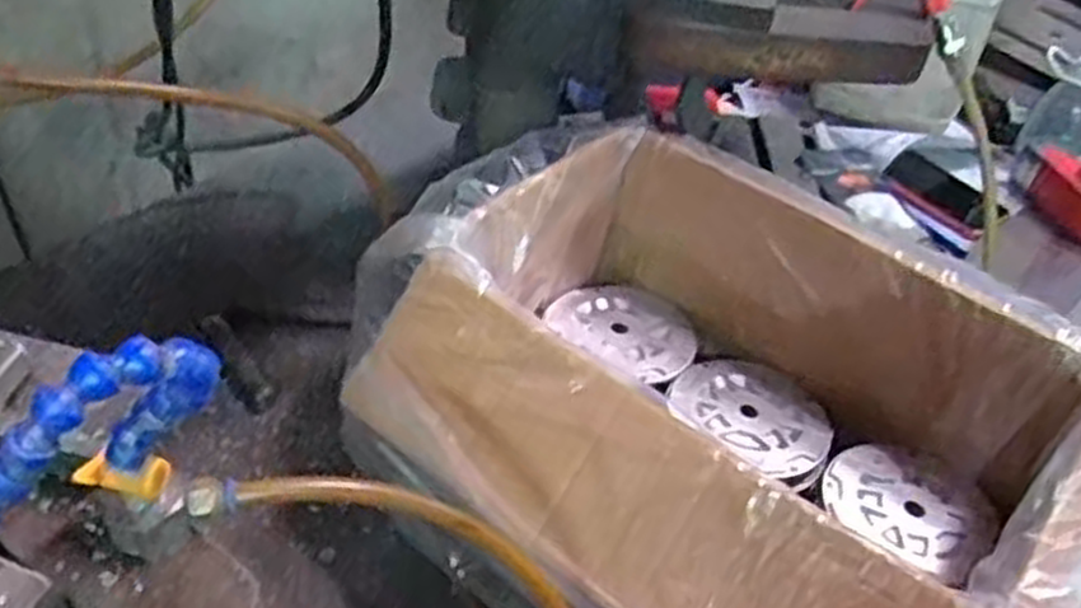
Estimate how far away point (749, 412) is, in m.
0.83
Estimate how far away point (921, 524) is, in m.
0.77
